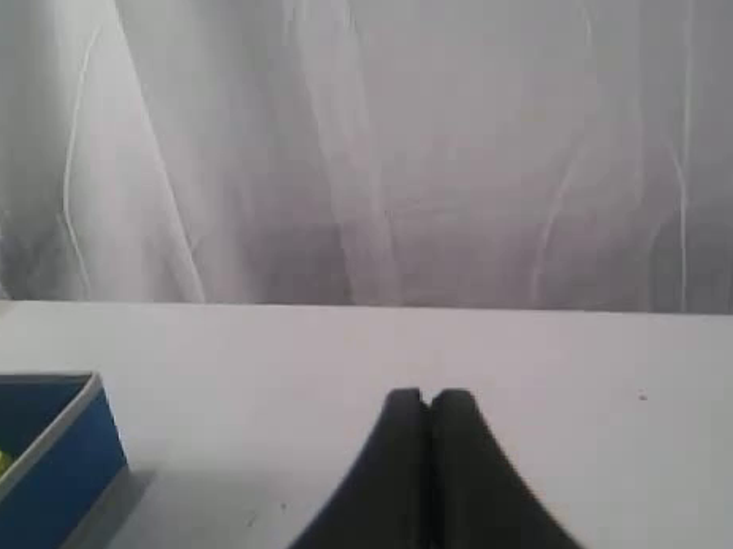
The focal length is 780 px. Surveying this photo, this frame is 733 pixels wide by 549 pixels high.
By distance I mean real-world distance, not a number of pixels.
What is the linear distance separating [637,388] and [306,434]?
0.920ft

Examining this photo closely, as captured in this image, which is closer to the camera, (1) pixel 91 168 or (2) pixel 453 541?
(2) pixel 453 541

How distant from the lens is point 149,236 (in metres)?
0.982

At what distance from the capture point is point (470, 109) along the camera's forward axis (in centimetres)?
82.5

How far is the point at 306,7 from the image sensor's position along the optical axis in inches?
31.67

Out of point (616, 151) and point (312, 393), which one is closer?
point (312, 393)

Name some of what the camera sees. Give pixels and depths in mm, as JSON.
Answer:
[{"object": "worktop", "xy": [673, 416], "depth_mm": 615}, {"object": "blue box", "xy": [22, 486], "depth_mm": 521}]

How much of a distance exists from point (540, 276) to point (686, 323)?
0.205 meters

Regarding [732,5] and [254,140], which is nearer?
[732,5]

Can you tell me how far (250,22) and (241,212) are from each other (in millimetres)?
226

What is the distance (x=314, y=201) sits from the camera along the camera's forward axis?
0.916m

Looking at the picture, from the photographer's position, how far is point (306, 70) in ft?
2.750

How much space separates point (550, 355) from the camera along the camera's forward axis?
0.714 meters

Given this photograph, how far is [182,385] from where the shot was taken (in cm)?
74.9

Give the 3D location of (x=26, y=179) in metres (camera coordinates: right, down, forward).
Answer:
(-0.412, -0.116, 0.979)

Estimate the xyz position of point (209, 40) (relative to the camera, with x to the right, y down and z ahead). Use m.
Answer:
(-0.168, -0.252, 0.843)

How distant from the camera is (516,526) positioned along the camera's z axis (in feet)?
0.261

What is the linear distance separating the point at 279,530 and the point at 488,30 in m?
0.514
